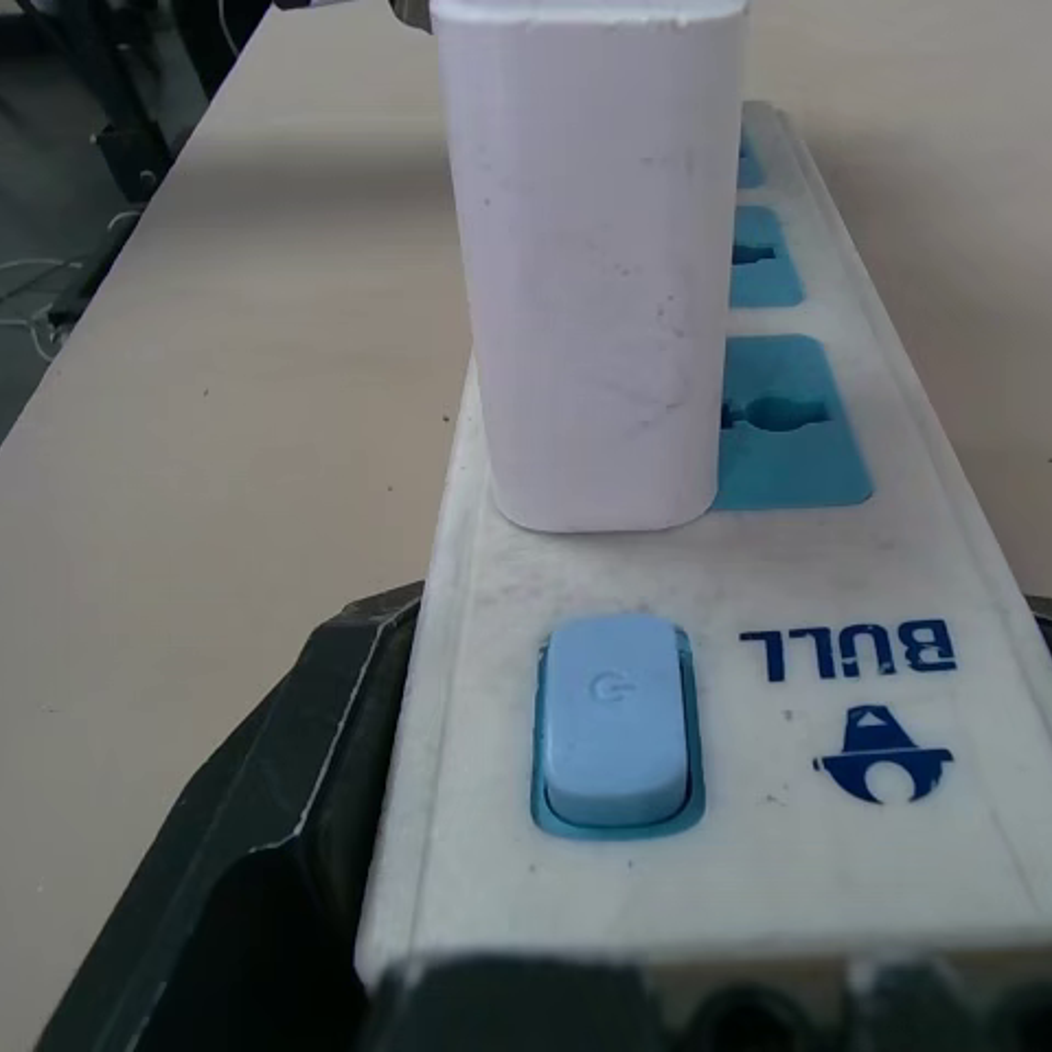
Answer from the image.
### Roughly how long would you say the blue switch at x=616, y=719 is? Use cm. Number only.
1.7

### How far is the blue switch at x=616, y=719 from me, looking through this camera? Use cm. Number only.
6.6

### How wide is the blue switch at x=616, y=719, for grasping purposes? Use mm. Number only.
11

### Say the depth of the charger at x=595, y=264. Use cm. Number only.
6.8

